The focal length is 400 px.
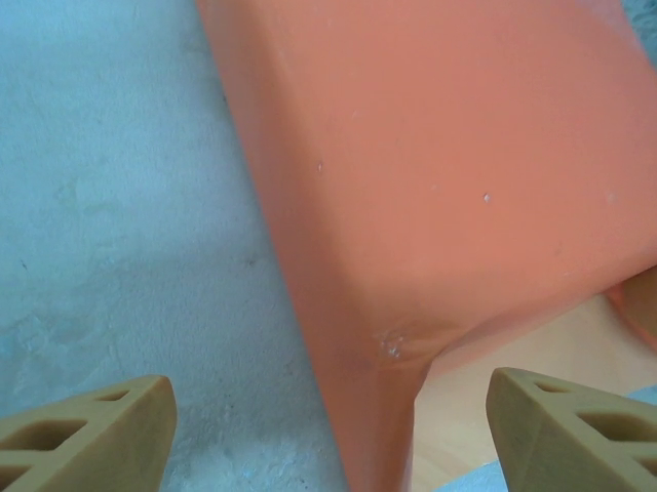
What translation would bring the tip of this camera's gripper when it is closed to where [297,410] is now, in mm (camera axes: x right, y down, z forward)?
(-12, 32, 65)

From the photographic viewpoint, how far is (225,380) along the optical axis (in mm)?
157

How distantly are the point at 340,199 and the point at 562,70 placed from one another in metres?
0.10

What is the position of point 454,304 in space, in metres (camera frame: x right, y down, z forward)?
(0.035, 0.016, 0.107)

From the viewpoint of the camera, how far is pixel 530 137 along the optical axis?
127mm

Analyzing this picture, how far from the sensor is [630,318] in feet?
0.52

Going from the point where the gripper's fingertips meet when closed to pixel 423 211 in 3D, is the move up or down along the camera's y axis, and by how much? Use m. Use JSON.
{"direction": "up", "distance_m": 0.043}

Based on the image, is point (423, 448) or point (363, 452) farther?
point (423, 448)

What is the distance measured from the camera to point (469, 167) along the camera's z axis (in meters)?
0.12

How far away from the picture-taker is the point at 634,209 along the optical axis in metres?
0.12

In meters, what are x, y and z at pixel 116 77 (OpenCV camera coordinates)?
(-0.097, -0.078, 0.185)

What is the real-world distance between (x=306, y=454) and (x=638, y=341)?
0.566ft

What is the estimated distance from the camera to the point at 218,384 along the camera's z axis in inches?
6.12

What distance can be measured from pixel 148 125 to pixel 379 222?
128mm

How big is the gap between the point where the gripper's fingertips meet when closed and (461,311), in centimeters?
4.1

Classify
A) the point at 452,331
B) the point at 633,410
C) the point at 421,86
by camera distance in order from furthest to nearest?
the point at 421,86 > the point at 452,331 > the point at 633,410

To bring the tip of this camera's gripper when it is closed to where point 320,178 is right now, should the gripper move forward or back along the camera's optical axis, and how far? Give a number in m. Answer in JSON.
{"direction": "forward", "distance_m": 0.021}

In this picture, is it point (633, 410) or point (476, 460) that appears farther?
point (476, 460)

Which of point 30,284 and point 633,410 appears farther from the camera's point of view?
point 30,284

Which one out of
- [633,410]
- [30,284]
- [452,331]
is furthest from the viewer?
[30,284]

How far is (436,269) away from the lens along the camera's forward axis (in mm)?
109

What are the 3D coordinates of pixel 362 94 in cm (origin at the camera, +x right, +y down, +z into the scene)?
(1.2, -4.5, 12.1)

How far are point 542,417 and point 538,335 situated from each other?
132 millimetres

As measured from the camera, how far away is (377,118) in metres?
0.12

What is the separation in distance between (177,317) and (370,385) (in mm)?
88

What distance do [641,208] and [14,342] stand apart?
221 mm

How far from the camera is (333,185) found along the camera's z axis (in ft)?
0.37
